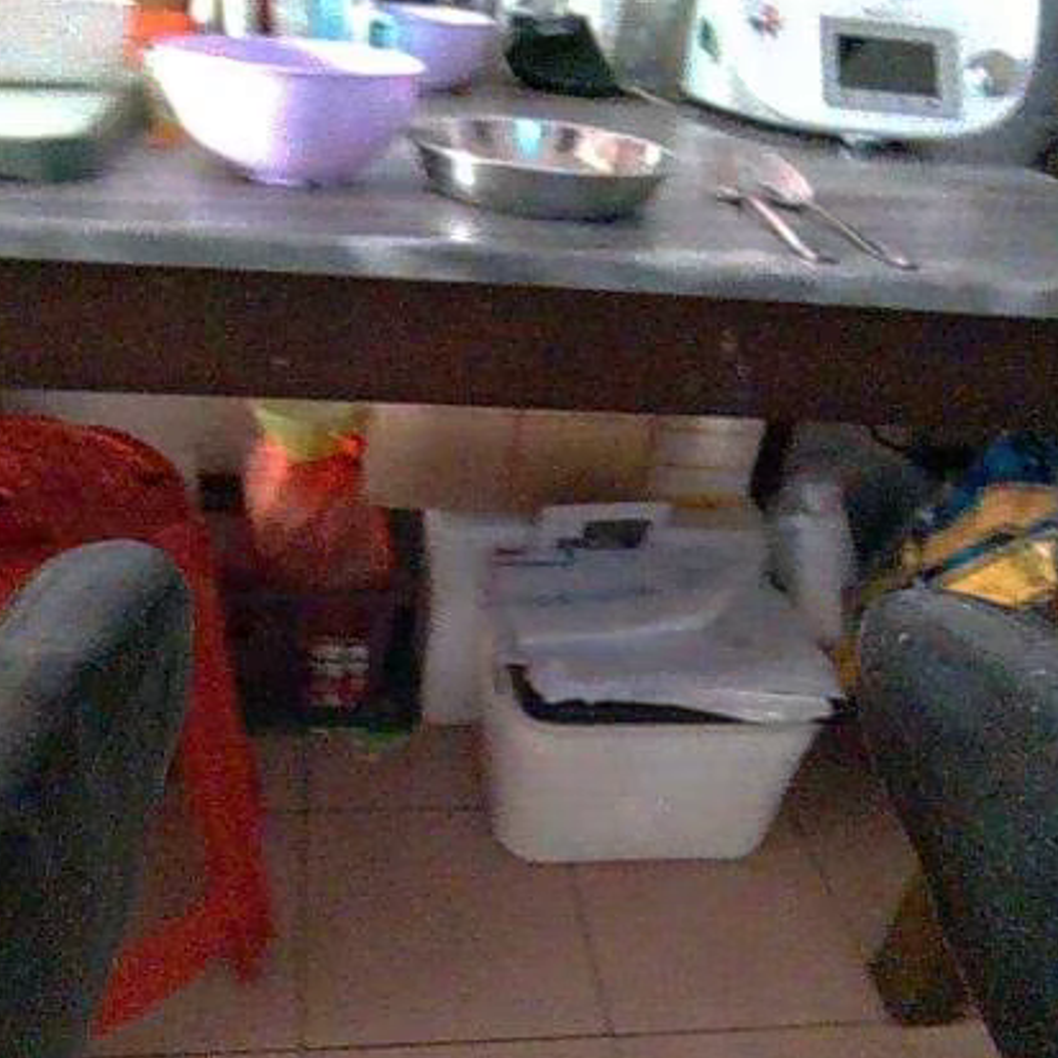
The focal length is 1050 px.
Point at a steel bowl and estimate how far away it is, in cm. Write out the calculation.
Location: (539, 178)
Edge pixels: (421, 155), (660, 181)
Span in the image = sqrt((660 - 421)**2 + (181 - 155)**2) = 240 px
Physical span ~ 13.0 cm
Depth = focal length * physical span / span in the image = 1050 * 13.0 / 240 = 56.9 cm
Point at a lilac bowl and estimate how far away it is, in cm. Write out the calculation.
Location: (293, 111)
Edge pixels: (172, 110), (411, 110)
Span in the image = 411 - 172 = 239 px
Physical span ~ 12.6 cm
Depth = focal length * physical span / span in the image = 1050 * 12.6 / 239 = 55.4 cm
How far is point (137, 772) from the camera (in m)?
0.09
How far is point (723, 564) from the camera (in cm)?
112.1
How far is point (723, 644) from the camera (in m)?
1.03
